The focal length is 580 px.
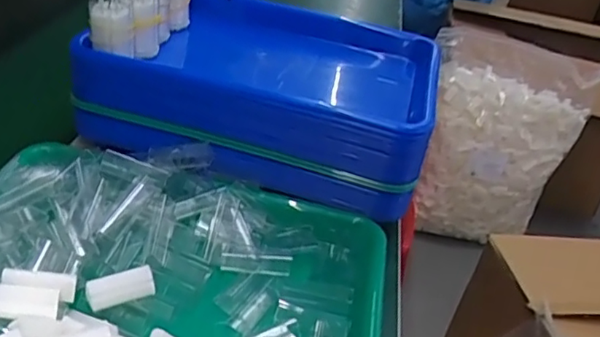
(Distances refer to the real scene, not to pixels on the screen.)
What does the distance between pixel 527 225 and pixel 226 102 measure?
148.1 centimetres

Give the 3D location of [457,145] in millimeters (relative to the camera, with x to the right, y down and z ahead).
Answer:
(405, -60, 1578)

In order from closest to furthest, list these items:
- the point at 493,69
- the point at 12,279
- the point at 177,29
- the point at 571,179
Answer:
the point at 12,279 < the point at 177,29 < the point at 493,69 < the point at 571,179

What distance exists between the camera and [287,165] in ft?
1.682

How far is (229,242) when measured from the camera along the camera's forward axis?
0.470 m

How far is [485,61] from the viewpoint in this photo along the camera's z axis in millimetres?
1564

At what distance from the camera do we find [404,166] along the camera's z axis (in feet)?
1.628

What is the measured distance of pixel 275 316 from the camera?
1.396 ft

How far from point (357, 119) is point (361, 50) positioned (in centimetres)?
21.9

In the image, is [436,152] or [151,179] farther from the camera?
[436,152]

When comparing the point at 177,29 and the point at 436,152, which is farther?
the point at 436,152

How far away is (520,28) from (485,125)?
11.83 inches

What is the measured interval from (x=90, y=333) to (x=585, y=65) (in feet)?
5.435

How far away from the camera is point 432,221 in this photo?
173.2 cm

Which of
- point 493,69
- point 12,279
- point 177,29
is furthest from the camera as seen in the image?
point 493,69

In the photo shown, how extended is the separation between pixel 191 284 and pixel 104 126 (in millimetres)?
197

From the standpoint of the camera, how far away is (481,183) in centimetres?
166.2

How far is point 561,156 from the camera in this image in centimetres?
166.0

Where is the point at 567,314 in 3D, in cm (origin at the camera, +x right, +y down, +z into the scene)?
(34.5, 18.9, 80.2)

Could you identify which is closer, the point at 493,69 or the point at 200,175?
the point at 200,175

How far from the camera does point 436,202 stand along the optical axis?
1692mm

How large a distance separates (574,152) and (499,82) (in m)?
0.303

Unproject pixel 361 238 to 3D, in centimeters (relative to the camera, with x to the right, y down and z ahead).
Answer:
(5.2, 5.9, 50.5)
